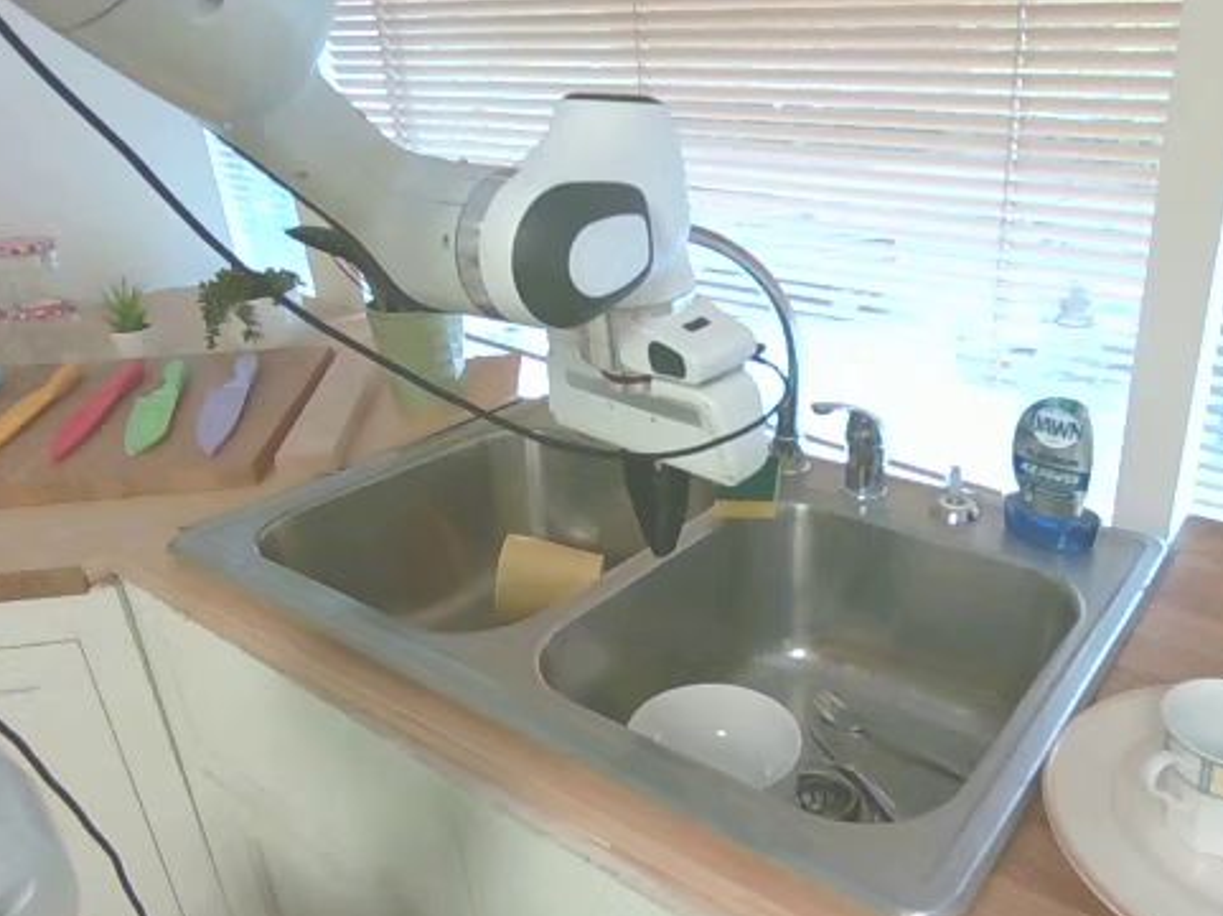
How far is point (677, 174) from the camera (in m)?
0.651
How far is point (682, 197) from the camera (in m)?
0.661
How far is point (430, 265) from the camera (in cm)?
60.5
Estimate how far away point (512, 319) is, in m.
0.601
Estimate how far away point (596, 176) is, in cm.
59.9
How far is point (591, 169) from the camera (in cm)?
59.7
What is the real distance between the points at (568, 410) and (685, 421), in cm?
13.3
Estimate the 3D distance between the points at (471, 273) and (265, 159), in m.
0.120
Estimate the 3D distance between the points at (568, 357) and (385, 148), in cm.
20.7
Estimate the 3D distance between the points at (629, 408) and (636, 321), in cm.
8.5
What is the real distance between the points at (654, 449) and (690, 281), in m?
0.126
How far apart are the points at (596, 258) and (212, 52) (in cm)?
23.0
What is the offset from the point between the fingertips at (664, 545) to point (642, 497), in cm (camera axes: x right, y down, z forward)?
-1.6, -3.9, -2.6
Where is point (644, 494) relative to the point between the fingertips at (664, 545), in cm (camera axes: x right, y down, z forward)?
-1.3, -4.1, -2.9
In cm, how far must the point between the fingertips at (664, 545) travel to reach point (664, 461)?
9.3
